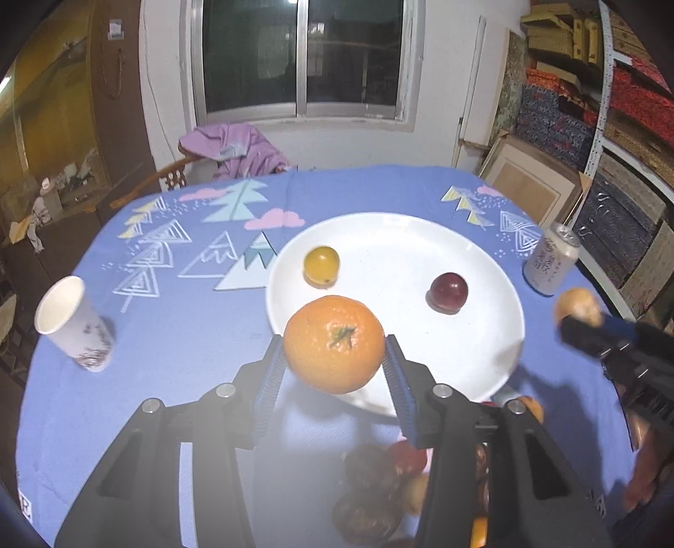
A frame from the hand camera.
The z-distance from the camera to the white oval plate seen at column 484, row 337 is 22.2 cm.
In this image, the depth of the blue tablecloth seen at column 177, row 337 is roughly 22.1 cm.
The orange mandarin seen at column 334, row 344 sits 9.8 cm from the camera.
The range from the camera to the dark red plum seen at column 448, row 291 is 23.0 cm.
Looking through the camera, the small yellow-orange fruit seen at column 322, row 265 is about 24.8 cm away.
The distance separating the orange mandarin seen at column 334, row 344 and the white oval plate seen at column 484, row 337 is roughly 19.7 cm.
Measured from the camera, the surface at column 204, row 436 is 5.3 cm away.
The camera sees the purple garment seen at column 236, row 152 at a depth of 84.7 cm.
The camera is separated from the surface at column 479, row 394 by 15.6 cm.
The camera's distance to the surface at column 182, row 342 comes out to 21.7 cm.
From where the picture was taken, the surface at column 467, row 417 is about 6.0 cm away.
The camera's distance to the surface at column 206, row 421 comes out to 5.9 cm.
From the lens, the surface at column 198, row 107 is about 100.1 cm away.
